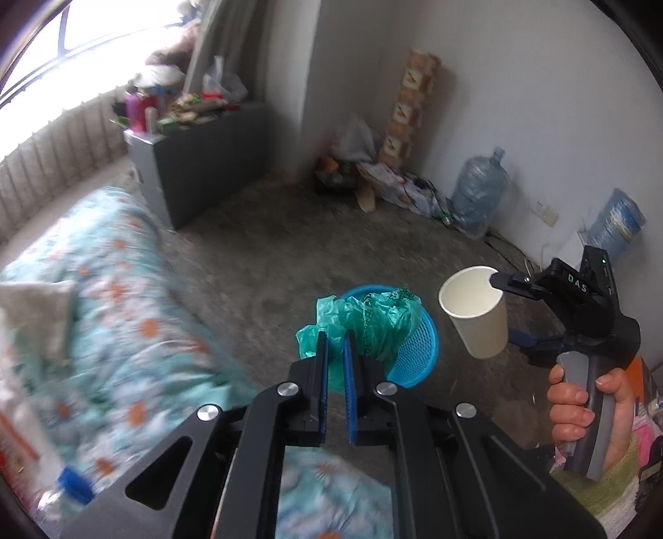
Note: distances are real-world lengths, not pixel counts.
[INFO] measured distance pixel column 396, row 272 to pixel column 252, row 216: 0.62 meters.
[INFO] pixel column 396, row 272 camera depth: 0.93 meters.
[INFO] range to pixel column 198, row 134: 0.72 meters.
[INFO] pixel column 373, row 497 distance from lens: 0.15 meters.
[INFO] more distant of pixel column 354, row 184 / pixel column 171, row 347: Pixel column 354, row 184.
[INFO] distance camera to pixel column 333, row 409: 0.60 meters.
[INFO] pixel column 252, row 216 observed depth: 1.00 meters.
